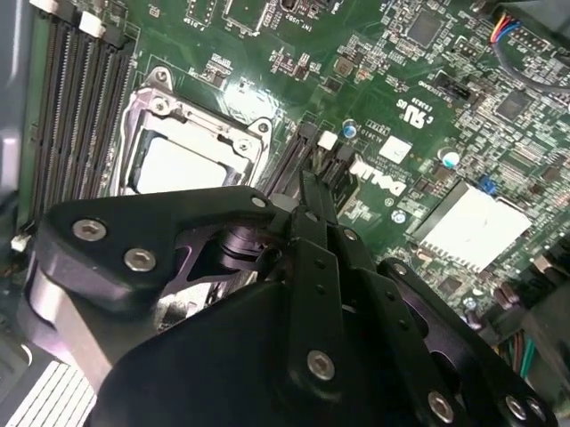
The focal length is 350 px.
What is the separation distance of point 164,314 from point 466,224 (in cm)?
21.7

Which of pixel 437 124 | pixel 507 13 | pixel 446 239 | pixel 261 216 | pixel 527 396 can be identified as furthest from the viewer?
pixel 446 239

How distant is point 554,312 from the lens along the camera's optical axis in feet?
0.625

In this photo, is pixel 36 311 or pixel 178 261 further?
pixel 178 261

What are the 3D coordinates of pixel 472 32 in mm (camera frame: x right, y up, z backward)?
(83, 79, -154)

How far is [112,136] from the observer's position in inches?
7.50

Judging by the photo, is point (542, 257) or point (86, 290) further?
point (542, 257)

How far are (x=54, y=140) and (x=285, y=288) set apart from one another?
17.7 centimetres

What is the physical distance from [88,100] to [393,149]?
160 millimetres

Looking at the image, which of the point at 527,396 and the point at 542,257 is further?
the point at 542,257

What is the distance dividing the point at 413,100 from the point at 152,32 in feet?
0.420

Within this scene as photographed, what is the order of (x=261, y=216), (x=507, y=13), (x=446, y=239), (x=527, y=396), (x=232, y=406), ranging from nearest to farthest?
(x=232, y=406), (x=527, y=396), (x=261, y=216), (x=507, y=13), (x=446, y=239)

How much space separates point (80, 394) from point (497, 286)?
28.9 centimetres

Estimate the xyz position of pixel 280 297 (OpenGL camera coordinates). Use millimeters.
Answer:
(-1, -21, -85)

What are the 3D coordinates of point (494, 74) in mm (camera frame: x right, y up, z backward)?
(98, 64, -162)

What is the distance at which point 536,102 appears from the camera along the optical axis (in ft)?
0.549

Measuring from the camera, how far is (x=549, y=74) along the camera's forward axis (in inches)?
6.31

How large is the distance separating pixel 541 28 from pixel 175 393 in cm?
19.4

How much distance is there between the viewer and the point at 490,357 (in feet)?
0.308

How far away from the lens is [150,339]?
0.206ft

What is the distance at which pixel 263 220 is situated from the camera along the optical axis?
115mm

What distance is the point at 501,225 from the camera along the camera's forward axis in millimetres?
193

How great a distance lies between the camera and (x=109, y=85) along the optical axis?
0.176 meters
